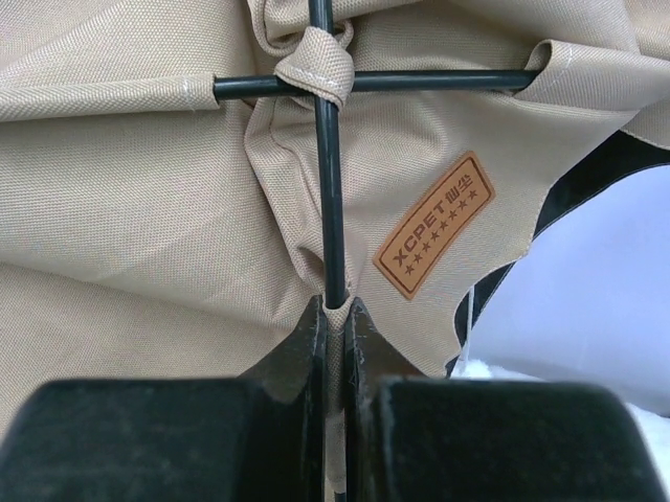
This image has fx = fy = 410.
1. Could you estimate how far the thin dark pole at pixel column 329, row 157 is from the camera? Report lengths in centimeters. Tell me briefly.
Approximately 11.7 centimetres.
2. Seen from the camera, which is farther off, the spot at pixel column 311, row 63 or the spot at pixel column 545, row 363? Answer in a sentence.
That's the spot at pixel column 545, row 363.
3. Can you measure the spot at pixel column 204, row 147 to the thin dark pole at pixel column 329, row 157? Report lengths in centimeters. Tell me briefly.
4.6 centimetres or so.
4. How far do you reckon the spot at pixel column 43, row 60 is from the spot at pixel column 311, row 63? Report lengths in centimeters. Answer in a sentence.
The distance is about 7.7 centimetres.
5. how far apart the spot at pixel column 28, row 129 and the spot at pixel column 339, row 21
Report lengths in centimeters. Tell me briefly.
Close to 9.8 centimetres.
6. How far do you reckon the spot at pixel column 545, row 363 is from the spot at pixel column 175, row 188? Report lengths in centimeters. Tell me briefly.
Straight line: 73.2 centimetres.
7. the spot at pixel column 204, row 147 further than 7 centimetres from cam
yes
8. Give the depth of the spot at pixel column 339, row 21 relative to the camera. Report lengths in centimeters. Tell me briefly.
Close to 11.9 centimetres.
